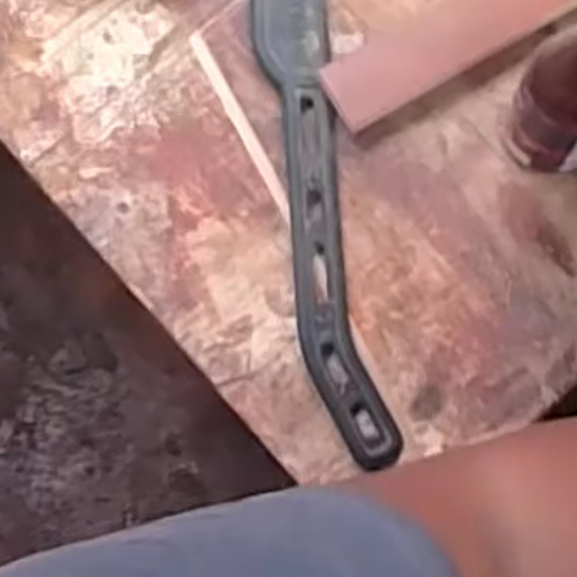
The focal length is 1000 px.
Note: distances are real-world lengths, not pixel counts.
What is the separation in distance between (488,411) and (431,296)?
3.24 inches

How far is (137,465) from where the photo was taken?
1456 millimetres

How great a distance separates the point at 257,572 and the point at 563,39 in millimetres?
394

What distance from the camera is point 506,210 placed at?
66.6cm

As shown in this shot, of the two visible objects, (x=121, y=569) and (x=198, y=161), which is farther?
(x=198, y=161)

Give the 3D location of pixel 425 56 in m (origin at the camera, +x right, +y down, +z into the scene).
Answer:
(0.094, -0.158, 0.665)

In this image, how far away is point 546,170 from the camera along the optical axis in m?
0.646

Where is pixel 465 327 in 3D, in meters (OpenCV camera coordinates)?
(0.116, 0.025, 0.651)

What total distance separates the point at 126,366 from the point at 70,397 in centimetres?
9.7

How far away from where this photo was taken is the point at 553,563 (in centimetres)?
43.2

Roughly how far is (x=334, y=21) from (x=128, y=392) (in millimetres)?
870

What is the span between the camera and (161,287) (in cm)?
66.4

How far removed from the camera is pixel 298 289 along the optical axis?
652 mm

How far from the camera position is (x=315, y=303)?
2.116 ft

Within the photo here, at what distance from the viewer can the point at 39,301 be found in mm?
1492

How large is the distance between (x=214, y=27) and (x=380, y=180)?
16.5 centimetres

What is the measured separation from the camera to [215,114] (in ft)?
2.266

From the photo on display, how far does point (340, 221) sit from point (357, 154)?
0.165 feet

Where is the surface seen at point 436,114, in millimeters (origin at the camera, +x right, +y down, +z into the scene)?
(103, -122, 684)
